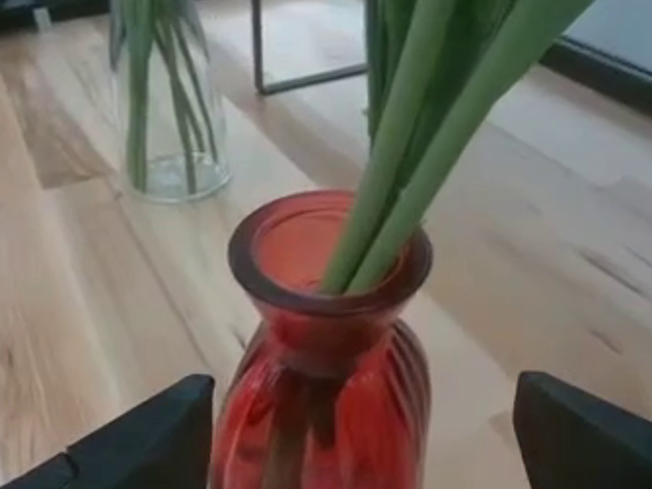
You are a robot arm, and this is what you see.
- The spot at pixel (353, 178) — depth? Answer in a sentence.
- Judging by eye, the spot at pixel (353, 178) is 13.8 inches from the camera.
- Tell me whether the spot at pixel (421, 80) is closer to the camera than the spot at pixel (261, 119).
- yep
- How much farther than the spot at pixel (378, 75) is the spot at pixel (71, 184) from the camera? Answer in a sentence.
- Along the optical axis, the spot at pixel (71, 184) is offset behind the spot at pixel (378, 75) by 9.3 inches.
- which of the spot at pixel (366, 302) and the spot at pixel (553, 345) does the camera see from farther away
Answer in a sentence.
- Between the spot at pixel (366, 302) and the spot at pixel (553, 345), the one lying at greater depth is the spot at pixel (553, 345).
